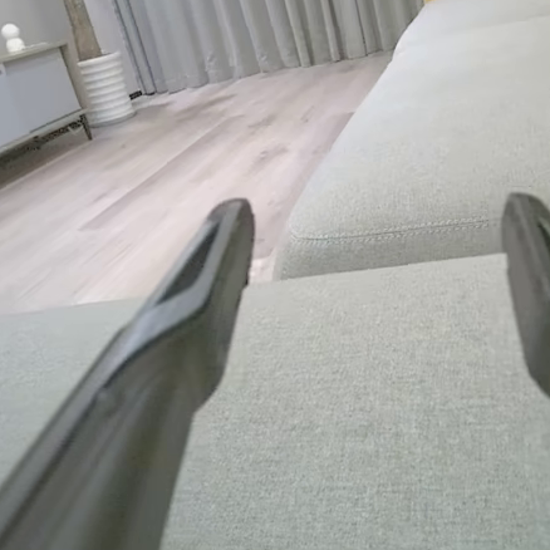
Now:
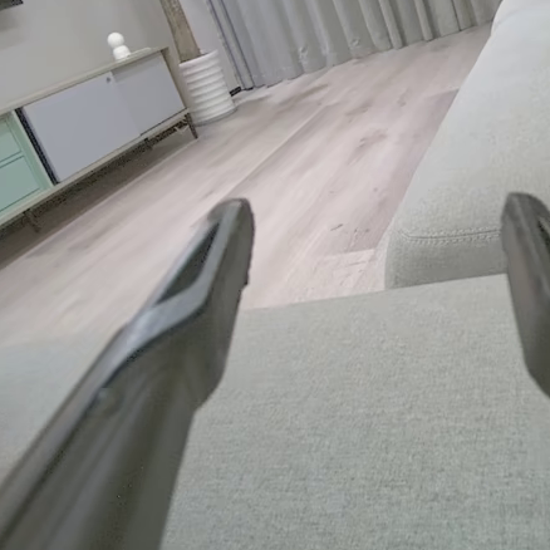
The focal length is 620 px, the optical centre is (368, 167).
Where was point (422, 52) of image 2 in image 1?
[329, 72]
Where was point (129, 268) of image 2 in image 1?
[10, 268]
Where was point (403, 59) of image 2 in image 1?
[310, 77]
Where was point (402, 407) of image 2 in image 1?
[273, 366]
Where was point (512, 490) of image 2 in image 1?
[354, 421]
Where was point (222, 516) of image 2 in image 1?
hidden
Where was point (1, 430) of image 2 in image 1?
out of view
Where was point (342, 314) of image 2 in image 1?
hidden
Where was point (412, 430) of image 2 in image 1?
[279, 383]
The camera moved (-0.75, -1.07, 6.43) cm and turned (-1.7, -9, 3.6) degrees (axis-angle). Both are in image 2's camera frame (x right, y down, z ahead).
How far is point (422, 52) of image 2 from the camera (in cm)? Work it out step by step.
In image 1: (329, 72)
Lens distortion: small
Corrected for the turn = (329, 72) rotated by (1.7, 9, -3.6) degrees = (420, 52)
Shift in x = 420 - 422 = -2 px, too small to triangulate
Depth by eye ~ 328.3 cm
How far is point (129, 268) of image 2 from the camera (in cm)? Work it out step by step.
In image 1: (10, 268)
Lens distortion: small
Corrected for the turn = (10, 268) rotated by (1.7, 9, -3.6) degrees = (137, 260)
Shift in x = 137 - 129 = 8 px, too small to triangulate
Depth by eye ~ 171.1 cm
